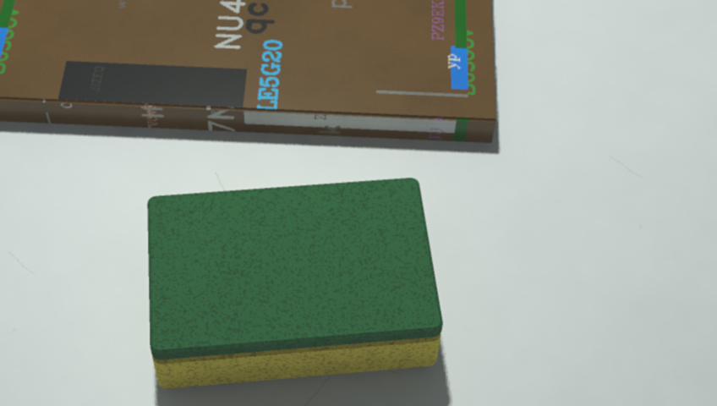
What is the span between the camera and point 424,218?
42.9 centimetres

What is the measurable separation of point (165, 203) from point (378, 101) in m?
0.096

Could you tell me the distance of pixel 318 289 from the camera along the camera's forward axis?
411 millimetres

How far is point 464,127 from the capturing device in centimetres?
47.5

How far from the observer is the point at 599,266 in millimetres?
453

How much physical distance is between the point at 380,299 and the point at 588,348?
0.079 meters

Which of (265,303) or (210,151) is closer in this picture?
(265,303)

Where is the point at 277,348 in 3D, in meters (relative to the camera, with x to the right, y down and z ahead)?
(-0.026, 0.047, 0.402)

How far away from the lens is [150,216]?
0.426 m

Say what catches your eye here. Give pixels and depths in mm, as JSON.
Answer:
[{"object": "sponge", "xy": [291, 282], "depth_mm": 412}]

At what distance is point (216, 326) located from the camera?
40.2 cm

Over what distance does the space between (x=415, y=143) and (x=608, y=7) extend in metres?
0.111

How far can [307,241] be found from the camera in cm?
42.2

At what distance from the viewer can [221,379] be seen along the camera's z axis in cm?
41.6

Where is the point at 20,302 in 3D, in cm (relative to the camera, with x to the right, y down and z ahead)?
(-11.8, 3.5, 43.7)

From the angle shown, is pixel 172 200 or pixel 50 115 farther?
pixel 50 115

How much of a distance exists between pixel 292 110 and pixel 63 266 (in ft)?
0.335

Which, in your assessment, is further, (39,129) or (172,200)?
(39,129)
